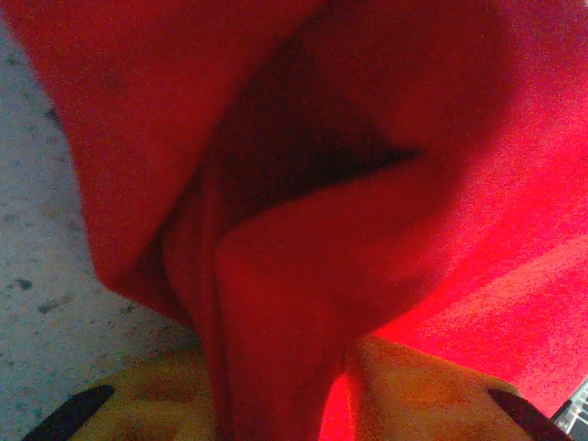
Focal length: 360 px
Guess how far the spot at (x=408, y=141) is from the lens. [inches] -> 2.5
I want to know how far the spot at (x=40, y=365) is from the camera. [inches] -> 2.5
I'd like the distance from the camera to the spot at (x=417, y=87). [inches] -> 2.4
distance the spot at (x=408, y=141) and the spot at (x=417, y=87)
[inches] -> 0.4
